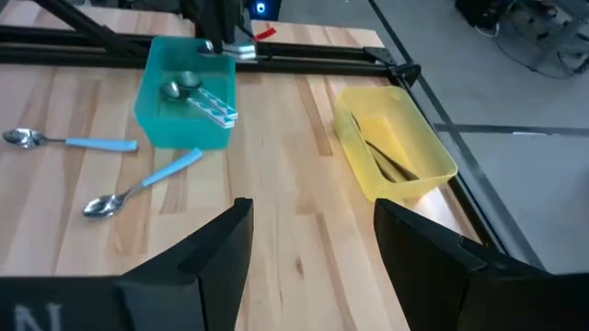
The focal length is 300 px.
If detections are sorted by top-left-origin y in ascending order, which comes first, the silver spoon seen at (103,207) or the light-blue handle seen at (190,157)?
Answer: the light-blue handle
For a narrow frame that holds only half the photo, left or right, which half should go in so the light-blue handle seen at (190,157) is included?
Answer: left
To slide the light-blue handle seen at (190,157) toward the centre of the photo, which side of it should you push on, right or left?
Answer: left
